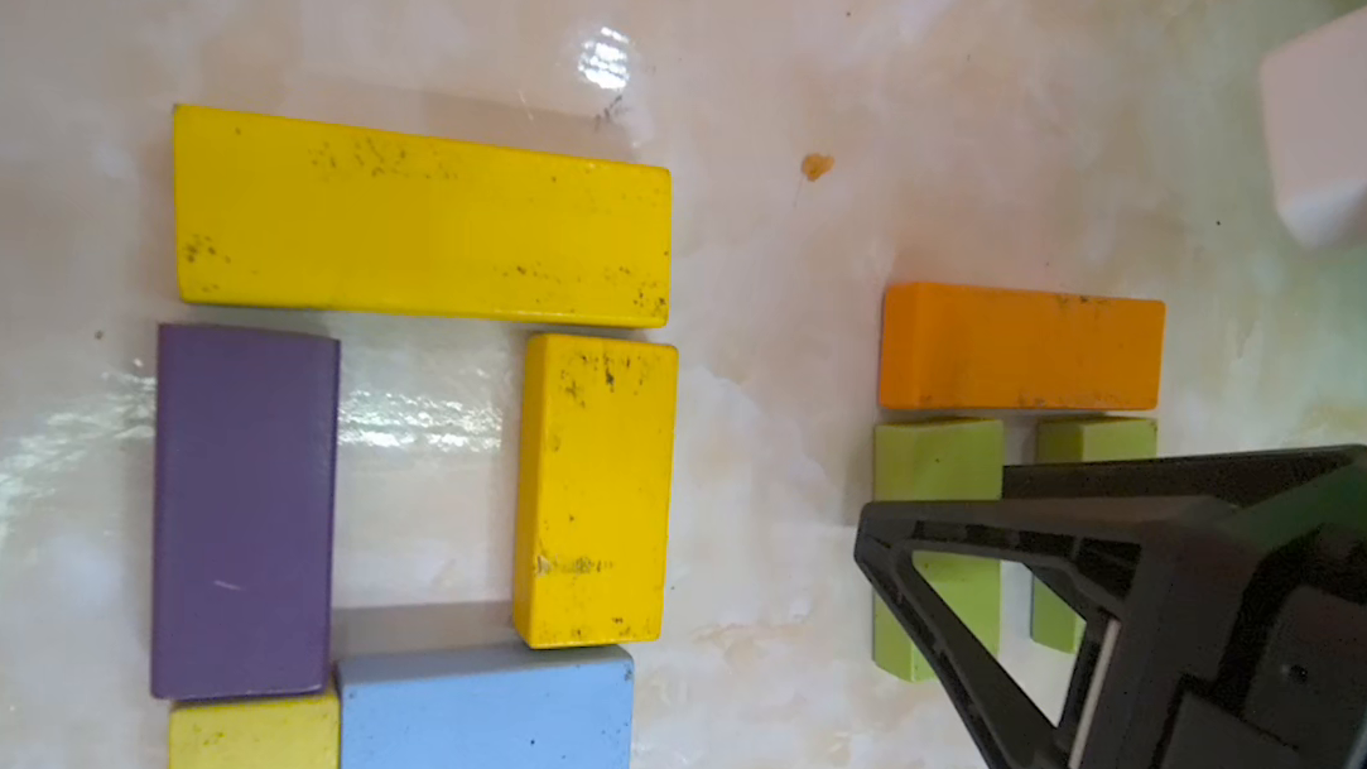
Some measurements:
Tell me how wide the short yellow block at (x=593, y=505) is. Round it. That'd be about 3cm.
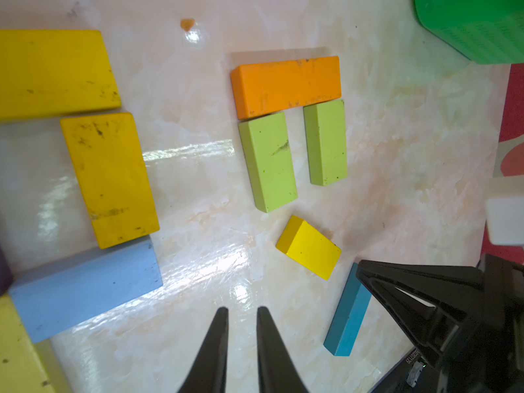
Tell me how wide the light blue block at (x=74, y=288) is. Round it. That'd be about 3cm.
